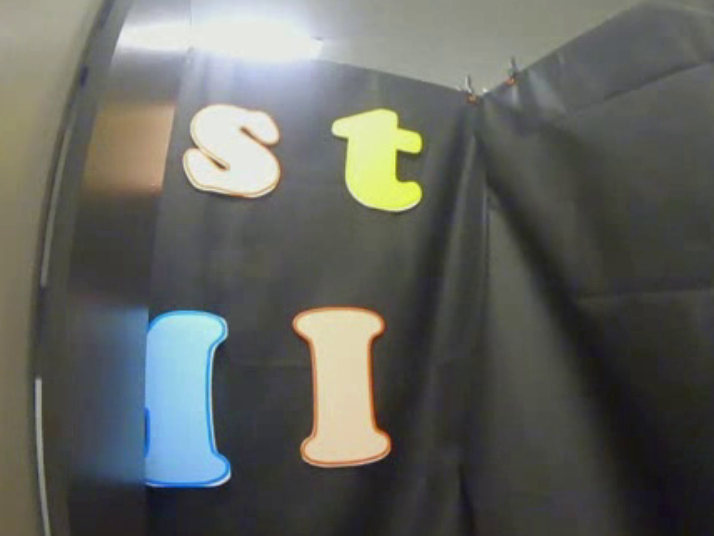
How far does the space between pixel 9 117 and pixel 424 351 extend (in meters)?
0.904

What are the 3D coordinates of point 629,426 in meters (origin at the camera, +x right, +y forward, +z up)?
(0.382, 0.638, -0.233)

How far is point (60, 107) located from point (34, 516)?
12.19 inches

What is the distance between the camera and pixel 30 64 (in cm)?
25.3

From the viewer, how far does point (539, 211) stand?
0.943 m

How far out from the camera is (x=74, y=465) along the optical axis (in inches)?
11.82

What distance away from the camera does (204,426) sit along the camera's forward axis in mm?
766

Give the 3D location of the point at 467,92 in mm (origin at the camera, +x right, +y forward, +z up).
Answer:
(289, 1326, 533)

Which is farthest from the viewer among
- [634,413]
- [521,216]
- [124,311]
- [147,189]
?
[521,216]

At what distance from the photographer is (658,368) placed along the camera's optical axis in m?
0.615

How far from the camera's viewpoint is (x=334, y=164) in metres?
1.087

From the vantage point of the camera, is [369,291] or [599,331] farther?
[369,291]

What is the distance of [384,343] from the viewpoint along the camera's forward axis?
3.271 feet

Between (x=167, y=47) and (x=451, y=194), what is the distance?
77.4 centimetres

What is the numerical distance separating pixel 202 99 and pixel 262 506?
876 millimetres

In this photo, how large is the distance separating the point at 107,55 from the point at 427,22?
2.000 m

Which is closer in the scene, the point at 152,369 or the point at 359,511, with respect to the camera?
the point at 152,369

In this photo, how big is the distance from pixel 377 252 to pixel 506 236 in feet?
0.845

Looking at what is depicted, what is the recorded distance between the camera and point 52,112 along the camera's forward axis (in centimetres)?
29.8

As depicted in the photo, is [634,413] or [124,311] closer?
[124,311]

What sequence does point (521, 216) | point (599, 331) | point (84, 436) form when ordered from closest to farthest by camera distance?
point (84, 436), point (599, 331), point (521, 216)

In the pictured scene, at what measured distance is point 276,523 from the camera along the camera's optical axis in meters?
0.793

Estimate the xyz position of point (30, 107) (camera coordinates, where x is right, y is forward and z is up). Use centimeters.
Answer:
(-19.1, 26.5, 11.9)
